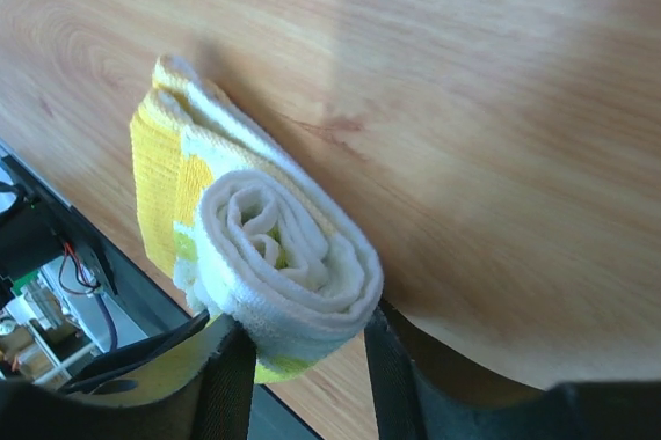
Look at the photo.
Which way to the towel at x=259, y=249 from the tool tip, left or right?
I'm going with left.
